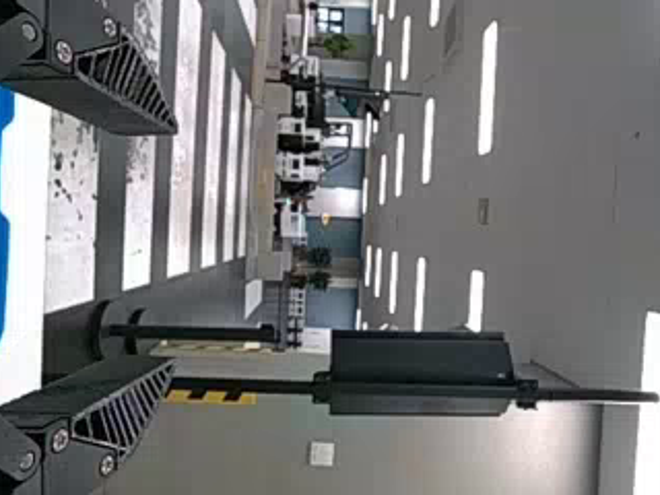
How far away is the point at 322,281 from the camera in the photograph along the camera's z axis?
43.876 feet

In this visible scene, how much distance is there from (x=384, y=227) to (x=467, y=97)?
4982mm

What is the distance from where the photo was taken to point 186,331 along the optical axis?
7.819 ft

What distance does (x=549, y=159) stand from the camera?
3.21 m

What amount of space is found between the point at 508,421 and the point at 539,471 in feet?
1.08

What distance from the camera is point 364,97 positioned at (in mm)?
7166

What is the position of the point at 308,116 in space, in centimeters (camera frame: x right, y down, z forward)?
(-49.4, -299.8, 1018.7)

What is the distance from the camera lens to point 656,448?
2029 mm

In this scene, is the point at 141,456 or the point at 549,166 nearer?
the point at 141,456

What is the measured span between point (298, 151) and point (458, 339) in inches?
337.66

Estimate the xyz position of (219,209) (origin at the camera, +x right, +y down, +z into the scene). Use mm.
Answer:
(-1200, -417, 4867)

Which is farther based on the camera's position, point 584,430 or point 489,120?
point 489,120

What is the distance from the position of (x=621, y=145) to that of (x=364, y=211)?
35.094ft

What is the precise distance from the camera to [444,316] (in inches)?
214.80

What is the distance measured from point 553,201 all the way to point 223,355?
98.53 inches

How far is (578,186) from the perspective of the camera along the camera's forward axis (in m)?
2.81

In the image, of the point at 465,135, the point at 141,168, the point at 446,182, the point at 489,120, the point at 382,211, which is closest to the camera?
the point at 141,168

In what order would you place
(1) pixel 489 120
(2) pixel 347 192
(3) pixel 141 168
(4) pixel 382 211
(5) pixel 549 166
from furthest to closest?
(2) pixel 347 192 > (4) pixel 382 211 > (1) pixel 489 120 > (5) pixel 549 166 > (3) pixel 141 168

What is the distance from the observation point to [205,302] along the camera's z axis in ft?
14.47

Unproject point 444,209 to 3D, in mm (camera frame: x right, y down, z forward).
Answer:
(1486, -497, 5789)

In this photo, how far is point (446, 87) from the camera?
6.04 m

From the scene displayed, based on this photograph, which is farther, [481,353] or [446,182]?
[446,182]

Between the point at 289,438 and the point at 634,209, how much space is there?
2.17 meters
